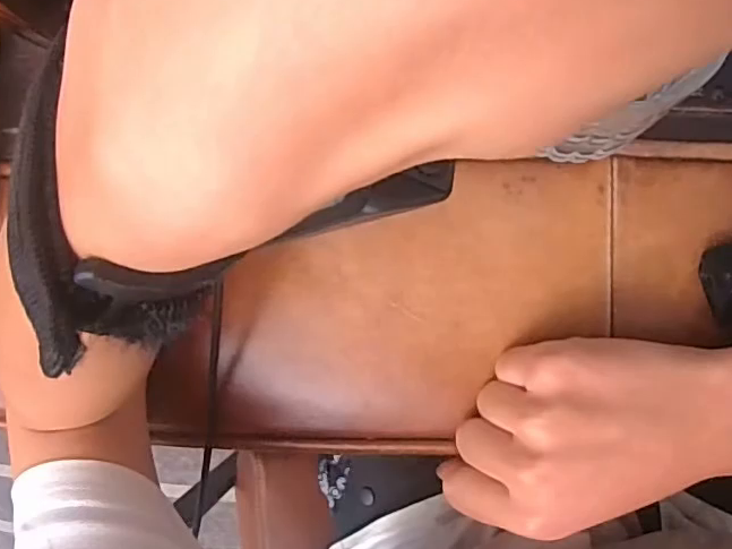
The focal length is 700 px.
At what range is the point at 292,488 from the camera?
0.590m

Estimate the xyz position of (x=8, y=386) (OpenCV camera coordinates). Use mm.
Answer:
(-145, 45, 250)

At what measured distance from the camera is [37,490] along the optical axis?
0.753 feet

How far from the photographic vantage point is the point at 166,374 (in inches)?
11.90

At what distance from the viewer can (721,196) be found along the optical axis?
0.892 feet

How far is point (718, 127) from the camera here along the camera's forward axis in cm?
27.3

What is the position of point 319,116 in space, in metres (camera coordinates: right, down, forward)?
(-0.006, -0.018, 0.080)

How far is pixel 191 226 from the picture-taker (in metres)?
0.091

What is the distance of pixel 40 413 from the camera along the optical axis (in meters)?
0.243

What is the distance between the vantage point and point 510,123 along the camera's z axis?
8.2 centimetres

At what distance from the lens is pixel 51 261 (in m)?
0.108

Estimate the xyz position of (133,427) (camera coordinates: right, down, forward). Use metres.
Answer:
(-0.097, 0.063, 0.271)
